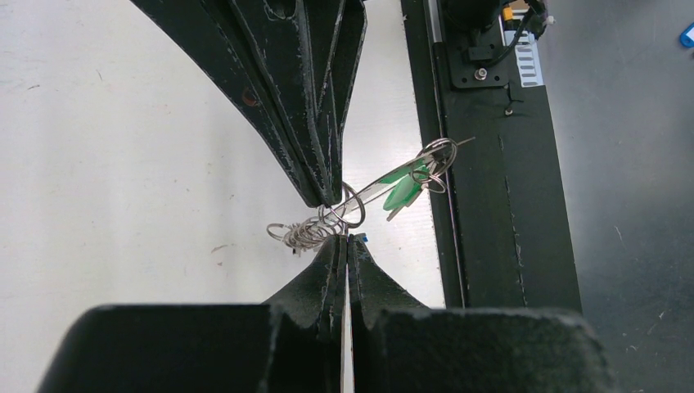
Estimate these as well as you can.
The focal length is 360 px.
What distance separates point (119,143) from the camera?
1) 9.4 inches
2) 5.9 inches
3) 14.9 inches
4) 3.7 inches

3

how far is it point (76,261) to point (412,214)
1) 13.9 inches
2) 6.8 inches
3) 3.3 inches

1

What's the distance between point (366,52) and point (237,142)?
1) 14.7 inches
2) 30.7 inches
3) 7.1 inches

3

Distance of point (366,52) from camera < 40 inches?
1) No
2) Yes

2

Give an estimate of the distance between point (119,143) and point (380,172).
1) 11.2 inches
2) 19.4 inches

1

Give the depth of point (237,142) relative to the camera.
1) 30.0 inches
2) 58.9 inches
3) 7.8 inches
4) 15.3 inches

4

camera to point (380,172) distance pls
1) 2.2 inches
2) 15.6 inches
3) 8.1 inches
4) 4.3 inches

2

